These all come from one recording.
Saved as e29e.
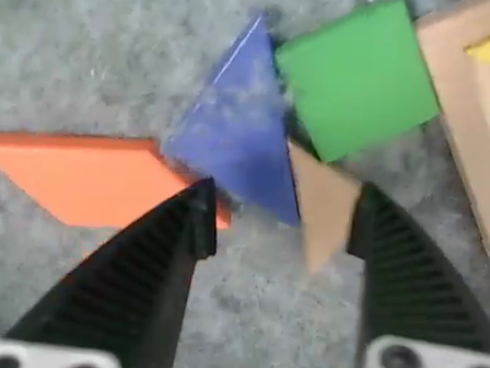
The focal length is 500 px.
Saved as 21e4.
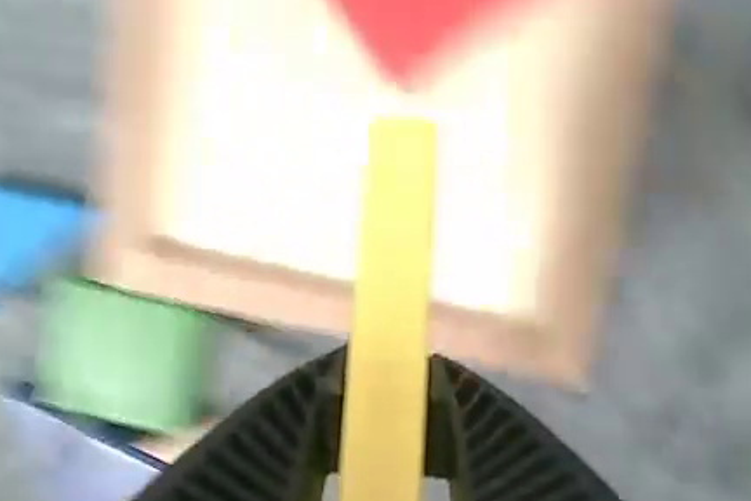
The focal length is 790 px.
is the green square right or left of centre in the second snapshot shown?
left
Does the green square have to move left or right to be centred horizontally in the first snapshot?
left
